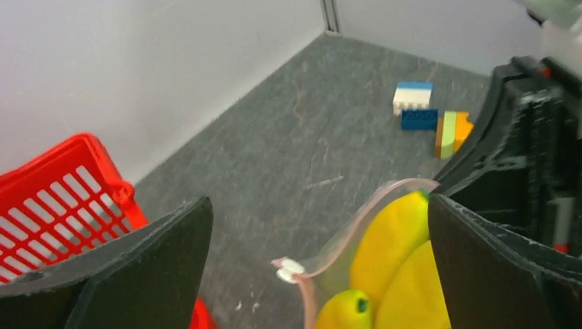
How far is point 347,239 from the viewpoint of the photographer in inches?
8.95

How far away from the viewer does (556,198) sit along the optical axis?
0.161 meters

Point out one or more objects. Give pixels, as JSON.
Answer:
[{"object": "zip-top bag", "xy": [343, 238]}]

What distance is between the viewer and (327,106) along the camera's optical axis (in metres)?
0.742

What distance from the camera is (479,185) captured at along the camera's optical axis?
0.188 metres

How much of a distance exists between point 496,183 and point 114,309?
17.7 cm

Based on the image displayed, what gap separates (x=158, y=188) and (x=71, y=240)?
21.0 centimetres

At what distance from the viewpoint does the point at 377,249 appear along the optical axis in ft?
0.687

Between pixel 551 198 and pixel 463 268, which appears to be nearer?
pixel 463 268

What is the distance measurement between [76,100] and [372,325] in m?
0.622

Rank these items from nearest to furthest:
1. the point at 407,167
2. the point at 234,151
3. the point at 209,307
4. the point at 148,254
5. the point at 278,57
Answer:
the point at 148,254 → the point at 209,307 → the point at 407,167 → the point at 234,151 → the point at 278,57

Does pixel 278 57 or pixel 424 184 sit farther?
pixel 278 57

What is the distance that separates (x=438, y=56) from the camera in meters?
0.764

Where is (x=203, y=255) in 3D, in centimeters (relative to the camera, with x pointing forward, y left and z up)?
(14.1, 3.2, -3.4)

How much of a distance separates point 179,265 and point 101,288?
39 millimetres

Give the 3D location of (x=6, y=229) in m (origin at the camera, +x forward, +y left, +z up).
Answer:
(0.467, 0.334, -0.077)

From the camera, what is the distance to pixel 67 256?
51.1 cm

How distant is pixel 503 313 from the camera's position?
0.083 metres
